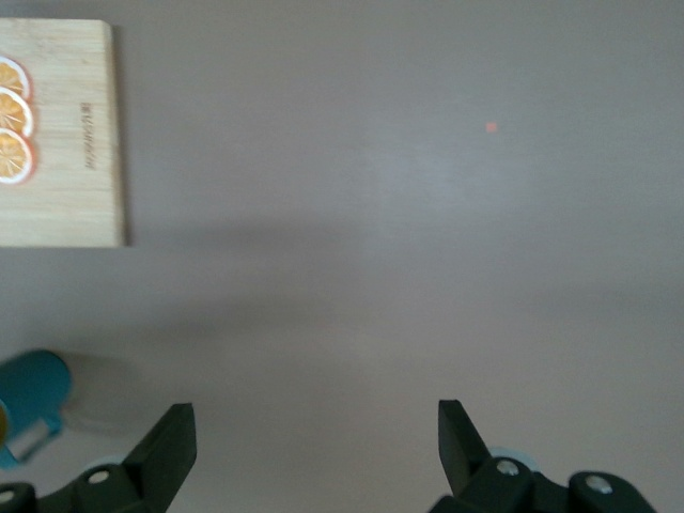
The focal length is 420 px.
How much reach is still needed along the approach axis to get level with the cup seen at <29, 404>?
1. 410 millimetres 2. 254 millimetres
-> 2.
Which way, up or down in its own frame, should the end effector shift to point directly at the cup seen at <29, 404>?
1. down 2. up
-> 1.
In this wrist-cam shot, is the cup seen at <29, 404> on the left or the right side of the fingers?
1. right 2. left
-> 2.
